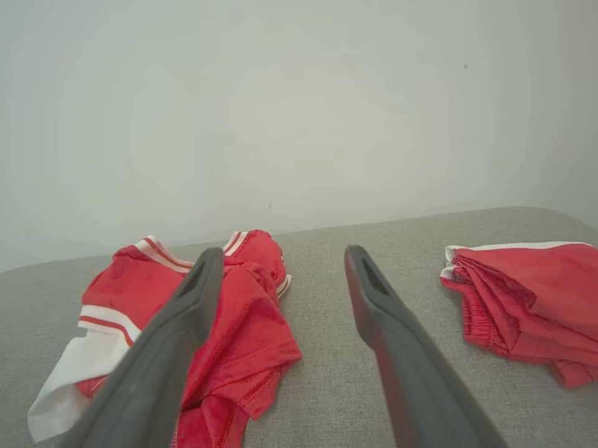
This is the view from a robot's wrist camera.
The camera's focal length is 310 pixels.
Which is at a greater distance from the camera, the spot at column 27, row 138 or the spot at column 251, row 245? the spot at column 27, row 138
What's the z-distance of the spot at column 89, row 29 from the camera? ~54.2 cm
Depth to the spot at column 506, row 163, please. ~57.8 cm
